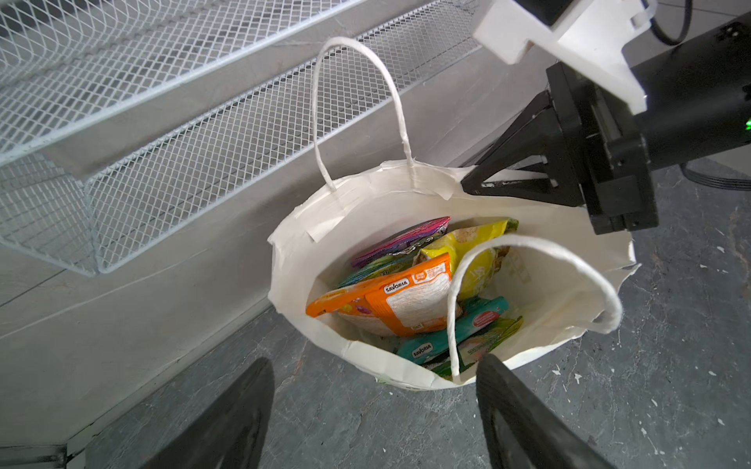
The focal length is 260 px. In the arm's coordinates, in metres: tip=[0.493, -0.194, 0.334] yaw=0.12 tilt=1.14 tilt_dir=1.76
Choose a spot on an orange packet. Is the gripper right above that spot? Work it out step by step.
Orange packet: at (390, 301)
Where the gripper would land: (413, 422)
Error right in the image ≈ -0.004 m
Error up in the image ≈ 0.070 m
Image right, in the arm's axes = (cos(yaw), sin(yaw)) = (cos(0.12), sin(0.12)) = (0.993, 0.120)
Image up, in the arm's axes = (-sin(yaw), cos(yaw)) = (-0.120, 0.993)
Move = error right × image right + error up × image up = -0.004 × (0.993, 0.120) + 0.070 × (-0.120, 0.993) = (-0.012, 0.069) m
New position = tip + move = (0.493, -0.194) + (-0.012, 0.069) = (0.481, -0.125) m
Length of the move = √((-0.012)² + 0.069²) = 0.070 m
Lined up (within 0.02 m)? 0.070 ≥ 0.02, so no
